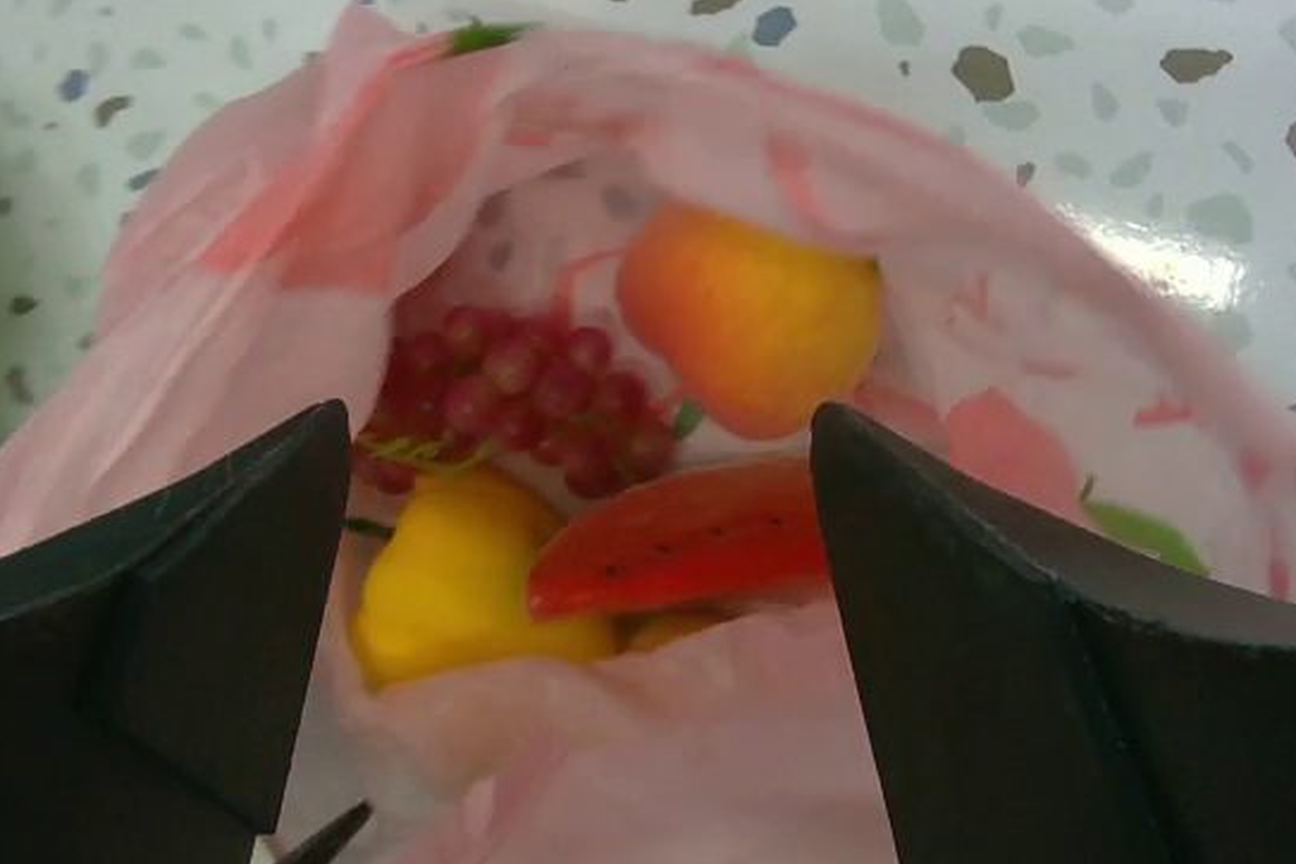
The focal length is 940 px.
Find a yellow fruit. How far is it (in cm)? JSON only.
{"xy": [445, 581], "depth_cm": 29.0}
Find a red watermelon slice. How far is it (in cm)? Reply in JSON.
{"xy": [693, 538], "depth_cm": 28.1}
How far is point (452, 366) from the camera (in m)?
0.316
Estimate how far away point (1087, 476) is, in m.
0.299
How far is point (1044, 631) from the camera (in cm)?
7.4
